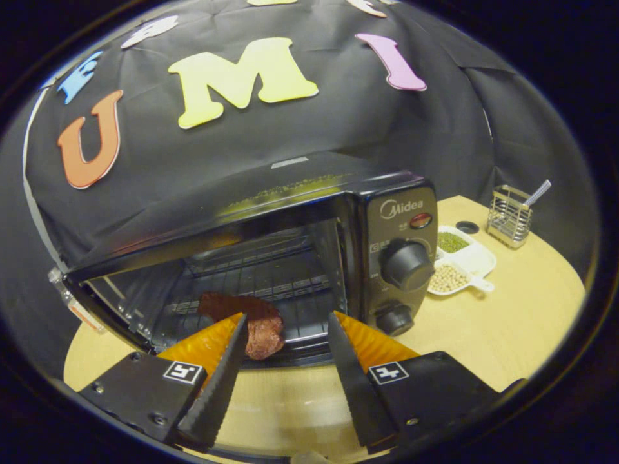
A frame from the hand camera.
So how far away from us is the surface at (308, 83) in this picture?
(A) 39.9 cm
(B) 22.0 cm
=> A
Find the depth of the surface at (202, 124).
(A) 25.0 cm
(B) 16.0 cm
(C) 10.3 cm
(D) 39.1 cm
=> D
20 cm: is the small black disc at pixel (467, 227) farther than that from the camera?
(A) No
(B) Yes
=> B
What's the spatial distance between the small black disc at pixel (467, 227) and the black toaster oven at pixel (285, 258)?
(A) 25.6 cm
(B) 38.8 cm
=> B
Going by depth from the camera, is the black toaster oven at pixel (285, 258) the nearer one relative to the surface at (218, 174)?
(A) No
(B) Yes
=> B
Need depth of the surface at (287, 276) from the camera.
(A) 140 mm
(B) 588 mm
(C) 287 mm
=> C
